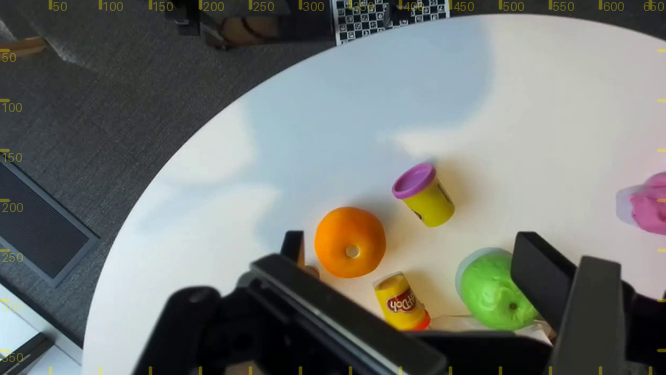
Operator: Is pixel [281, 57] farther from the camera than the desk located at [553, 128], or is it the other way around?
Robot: Pixel [281, 57]
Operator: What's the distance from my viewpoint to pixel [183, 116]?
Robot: Approximately 123.5cm
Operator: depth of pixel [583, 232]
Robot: Approximately 43.4cm
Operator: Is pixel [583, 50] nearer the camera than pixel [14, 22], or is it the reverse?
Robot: Pixel [583, 50]
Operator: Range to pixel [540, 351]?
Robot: Approximately 8.7cm
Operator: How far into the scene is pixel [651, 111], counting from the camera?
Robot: Approximately 40.2cm
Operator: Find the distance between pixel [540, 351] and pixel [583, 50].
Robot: Approximately 40.9cm
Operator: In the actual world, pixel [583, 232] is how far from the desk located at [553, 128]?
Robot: Approximately 12.3cm
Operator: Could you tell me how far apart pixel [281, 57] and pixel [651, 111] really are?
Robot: Approximately 96.9cm
